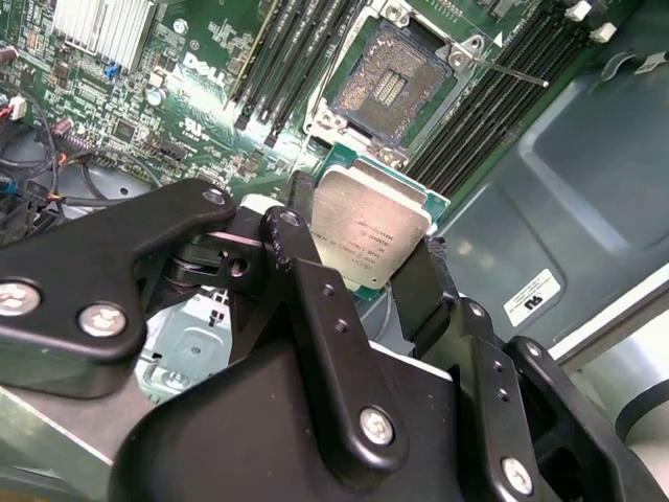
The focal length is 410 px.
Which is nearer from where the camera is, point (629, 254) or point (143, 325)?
point (143, 325)

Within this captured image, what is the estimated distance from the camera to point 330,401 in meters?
0.063

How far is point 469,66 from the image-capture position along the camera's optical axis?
0.798 ft

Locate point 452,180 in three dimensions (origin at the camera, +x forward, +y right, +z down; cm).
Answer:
(28.8, 8.3, -4.8)

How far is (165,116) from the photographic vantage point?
26.4 cm

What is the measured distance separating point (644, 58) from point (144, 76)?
27.8cm

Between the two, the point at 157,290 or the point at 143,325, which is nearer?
the point at 143,325

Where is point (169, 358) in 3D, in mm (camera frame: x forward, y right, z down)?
(274, -109, 73)

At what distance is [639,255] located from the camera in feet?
0.544

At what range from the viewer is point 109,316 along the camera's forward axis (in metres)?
0.062

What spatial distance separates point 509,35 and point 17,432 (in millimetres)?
274

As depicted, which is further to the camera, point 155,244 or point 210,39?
point 210,39

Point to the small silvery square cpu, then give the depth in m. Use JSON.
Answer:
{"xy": [368, 222], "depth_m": 0.145}

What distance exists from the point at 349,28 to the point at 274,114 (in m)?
0.067

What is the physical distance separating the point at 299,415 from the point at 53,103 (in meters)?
0.284

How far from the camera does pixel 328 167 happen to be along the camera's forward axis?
0.444 ft

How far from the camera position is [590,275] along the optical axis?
18.0 cm

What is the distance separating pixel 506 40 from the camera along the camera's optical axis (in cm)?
23.7
